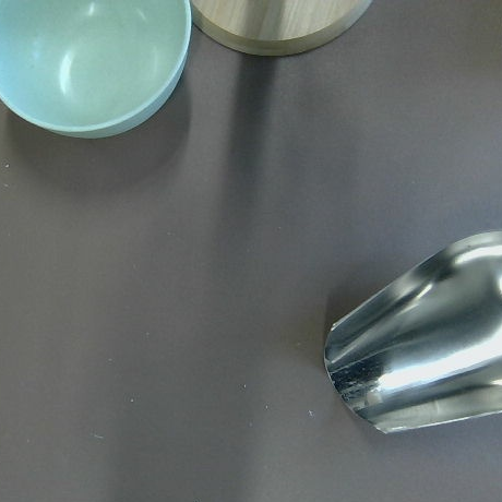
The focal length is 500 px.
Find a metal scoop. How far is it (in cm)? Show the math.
Position in the image: (441, 348)
Edges: (425, 259), (456, 419)
Size in the image = √((456 − 425)² + (419 − 259)²) = 163 px
Real size ≈ 9.3 cm
Depth = focal length × real size / size in the image = 500 × 9.3 / 163 = 28.5 cm
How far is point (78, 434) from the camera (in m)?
0.335
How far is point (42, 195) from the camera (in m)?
0.360
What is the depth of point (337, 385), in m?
0.314
